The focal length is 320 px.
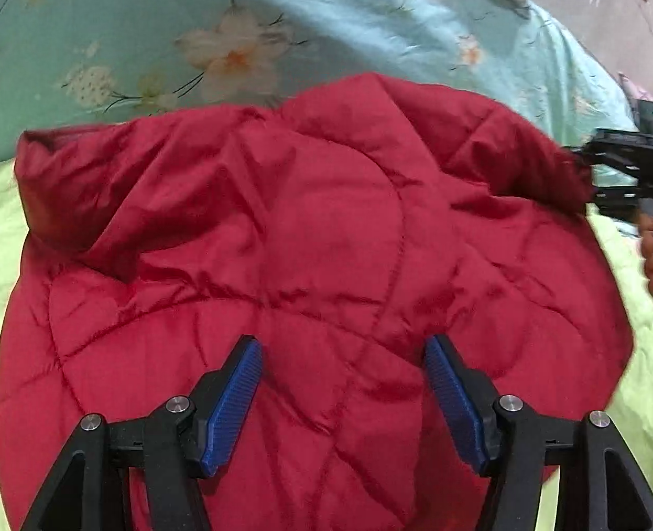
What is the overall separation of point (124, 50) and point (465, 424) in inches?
13.50

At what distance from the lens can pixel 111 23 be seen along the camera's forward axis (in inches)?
7.02

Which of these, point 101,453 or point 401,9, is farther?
point 401,9

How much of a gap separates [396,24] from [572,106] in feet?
1.089

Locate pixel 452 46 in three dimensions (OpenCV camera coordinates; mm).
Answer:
(131, -228, 267)

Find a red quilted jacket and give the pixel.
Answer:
(316, 255)

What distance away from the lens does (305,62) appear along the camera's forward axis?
24.8 centimetres

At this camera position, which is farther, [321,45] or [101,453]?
[321,45]

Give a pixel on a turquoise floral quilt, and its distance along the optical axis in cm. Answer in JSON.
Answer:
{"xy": [192, 13], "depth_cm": 19.6}

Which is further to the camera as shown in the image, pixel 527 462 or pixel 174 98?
pixel 174 98

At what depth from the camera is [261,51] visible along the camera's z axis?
0.772 ft

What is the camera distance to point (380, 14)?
0.234 m

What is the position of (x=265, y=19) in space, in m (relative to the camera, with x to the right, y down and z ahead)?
(-0.055, -0.206, 0.215)

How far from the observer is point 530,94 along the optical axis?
12.63 inches

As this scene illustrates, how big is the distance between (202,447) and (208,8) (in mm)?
297

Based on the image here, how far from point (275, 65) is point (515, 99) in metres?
0.292

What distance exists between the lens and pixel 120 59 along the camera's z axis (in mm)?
206

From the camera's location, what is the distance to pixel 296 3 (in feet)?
0.690

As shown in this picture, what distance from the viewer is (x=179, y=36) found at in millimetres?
208
